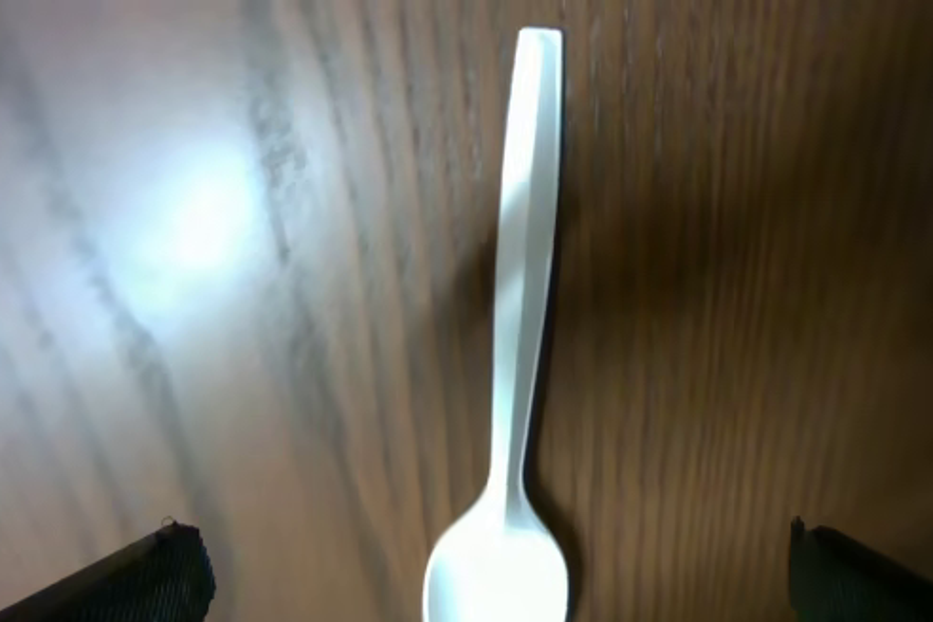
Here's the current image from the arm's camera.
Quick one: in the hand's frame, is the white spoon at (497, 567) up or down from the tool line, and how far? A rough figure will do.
The gripper's vertical error to the white spoon at (497, 567), expressed in its own frame, is 5 cm down.
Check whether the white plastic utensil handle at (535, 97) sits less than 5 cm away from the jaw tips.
no
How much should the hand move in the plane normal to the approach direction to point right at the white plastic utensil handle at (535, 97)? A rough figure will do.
Shift 1 cm to the right and 6 cm up.
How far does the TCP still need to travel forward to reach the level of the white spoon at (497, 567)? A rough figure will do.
About 5 cm, forward only.
